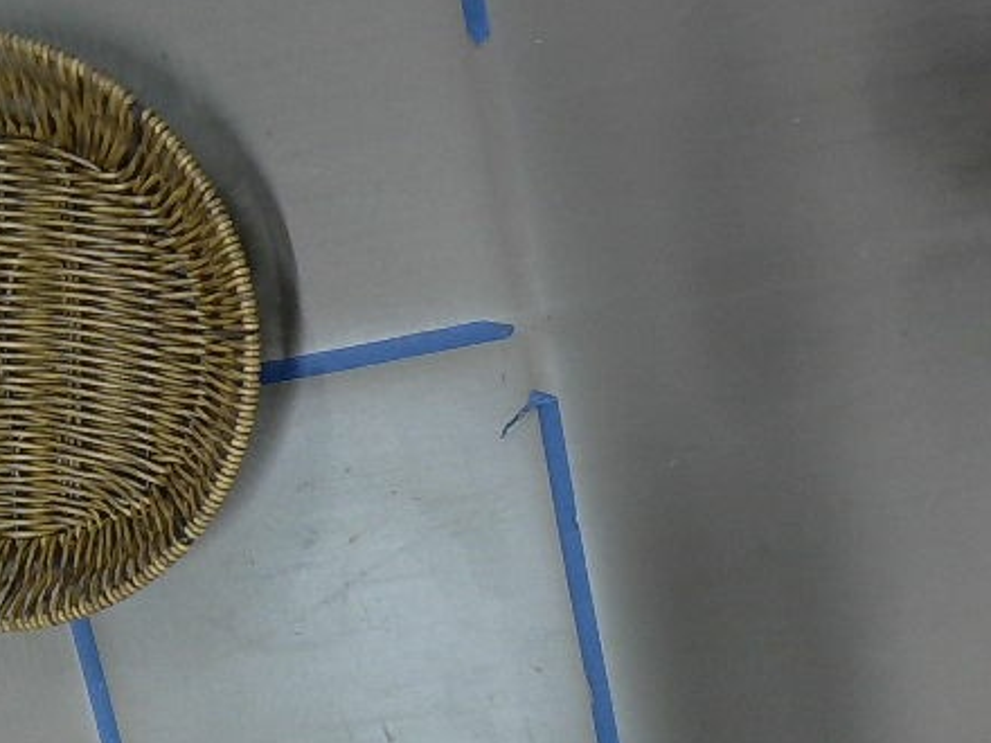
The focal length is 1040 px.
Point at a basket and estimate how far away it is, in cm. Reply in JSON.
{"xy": [1, 197], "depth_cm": 44.9}
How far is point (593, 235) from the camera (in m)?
0.452
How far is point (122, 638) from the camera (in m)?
0.487
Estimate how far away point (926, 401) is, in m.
0.459
